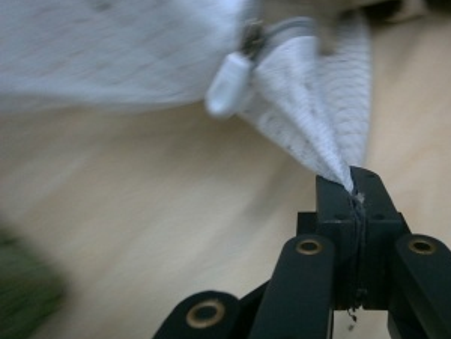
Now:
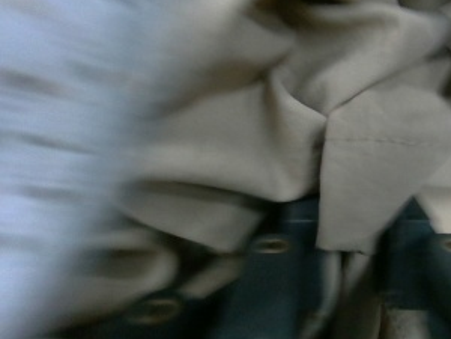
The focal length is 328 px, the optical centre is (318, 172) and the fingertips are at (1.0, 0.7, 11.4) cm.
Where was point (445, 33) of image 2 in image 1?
out of view
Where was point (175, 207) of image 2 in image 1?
[276, 5]
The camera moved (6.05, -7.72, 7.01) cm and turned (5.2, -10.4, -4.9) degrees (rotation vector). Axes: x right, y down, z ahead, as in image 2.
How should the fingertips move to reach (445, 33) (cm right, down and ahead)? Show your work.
In image 1: out of view, so can't triangulate
Depth by eye: about 12.3 cm
Right of the camera = (x - centre x) * depth / focal length = (445 - 318) * 12.3 / 328 = 4.8 cm
Down from the camera = (y - centre y) * depth / focal length = (33 - 172) * 12.3 / 328 = -5.2 cm
Offset = (right, down, depth) - fingertips = (4.8, -5.2, 12.3) - (1.0, 0.7, 11.4) = (3.8, -5.9, 0.9) cm
Between the fingers? no
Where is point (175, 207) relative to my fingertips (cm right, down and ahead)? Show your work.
In image 1: (276, 5)
Lens distortion: small
With the camera's turn undone = (276, 5) rotated by (-5.2, 10.4, 4.9) degrees = (349, 41)
Parallax in x = 349 - 175 = 174 px
Pixels from centre = 349 - 318 = 31 px
Depth = (focal length * move right - pixels from centre * move ahead) / parallax = (328 * 6.05 - 31 * 7.01) / 174 = (1984.4 - 217.31) / 174 = 1767.09 / 174 = 10.2 cm
Right of the camera = (x - centre x) * depth / focal length = (175 - 318) * 10.2 / 328 = -4.4 cm
Down from the camera = (y - centre y) * depth / focal length = (207 - 172) * 10.2 / 328 = 1.1 cm
Offset = (right, down, depth) - fingertips = (-4.4, 1.1, 10.2) - (1.0, 0.7, 11.4) = (-5.4, 0.4, -1.2) cm
Between the fingers? no
